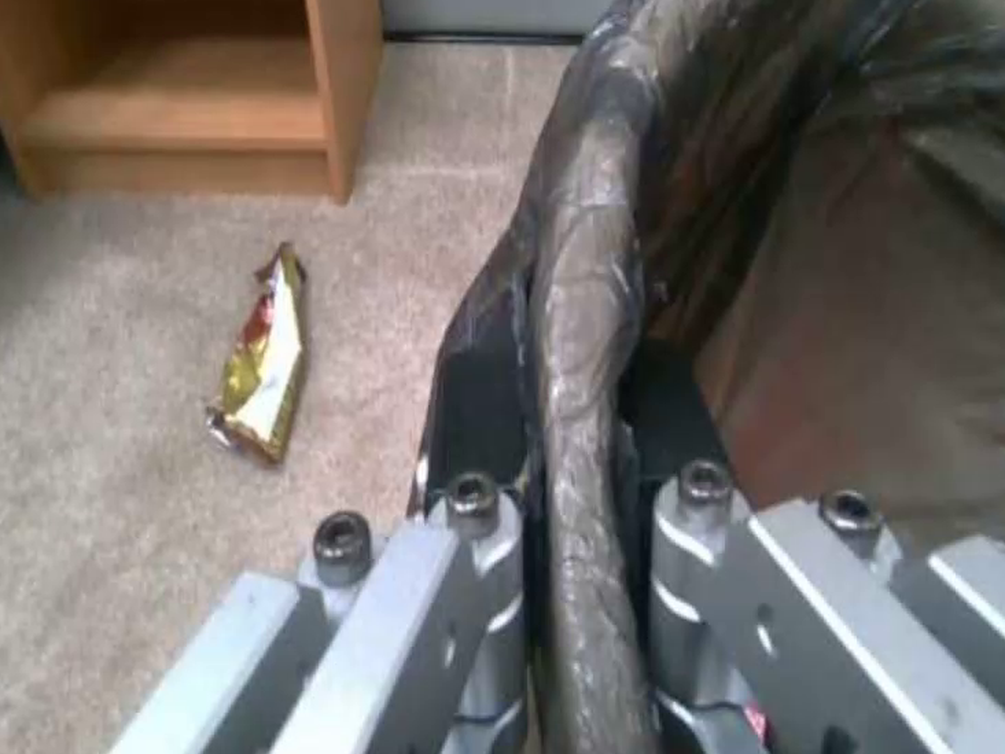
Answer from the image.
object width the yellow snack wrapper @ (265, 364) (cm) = 7.0
